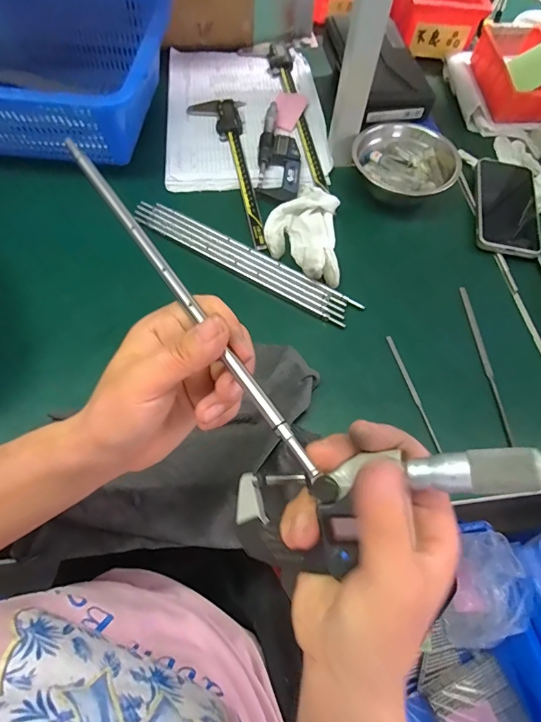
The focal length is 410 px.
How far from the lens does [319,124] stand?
1.872 ft

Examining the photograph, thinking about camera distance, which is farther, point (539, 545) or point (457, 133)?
point (539, 545)

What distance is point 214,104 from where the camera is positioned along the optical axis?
0.582 metres

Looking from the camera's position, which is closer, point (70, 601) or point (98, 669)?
point (98, 669)

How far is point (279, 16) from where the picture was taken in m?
0.753

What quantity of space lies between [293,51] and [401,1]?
0.174 meters

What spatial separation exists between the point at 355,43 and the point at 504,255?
11.12 inches

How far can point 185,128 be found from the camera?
565 millimetres

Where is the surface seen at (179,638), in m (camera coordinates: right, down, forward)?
(-0.071, 0.217, 0.317)

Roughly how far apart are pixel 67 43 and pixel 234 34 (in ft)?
0.808

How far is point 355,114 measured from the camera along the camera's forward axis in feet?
1.576

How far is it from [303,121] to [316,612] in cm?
59.1

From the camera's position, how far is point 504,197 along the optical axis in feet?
2.036

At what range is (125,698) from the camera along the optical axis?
0.208m

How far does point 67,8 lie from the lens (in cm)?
54.1

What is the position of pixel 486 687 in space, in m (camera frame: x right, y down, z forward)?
(0.406, 0.613, 0.764)

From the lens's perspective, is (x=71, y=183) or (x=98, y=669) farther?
(x=71, y=183)

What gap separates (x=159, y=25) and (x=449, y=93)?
1.421ft

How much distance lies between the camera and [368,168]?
511mm

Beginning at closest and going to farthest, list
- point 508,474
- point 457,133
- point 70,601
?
point 508,474 < point 70,601 < point 457,133

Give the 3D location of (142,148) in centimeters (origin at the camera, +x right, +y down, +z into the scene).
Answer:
(-17.4, -28.9, 55.5)

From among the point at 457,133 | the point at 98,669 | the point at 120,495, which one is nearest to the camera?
the point at 98,669

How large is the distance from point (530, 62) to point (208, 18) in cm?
47.5
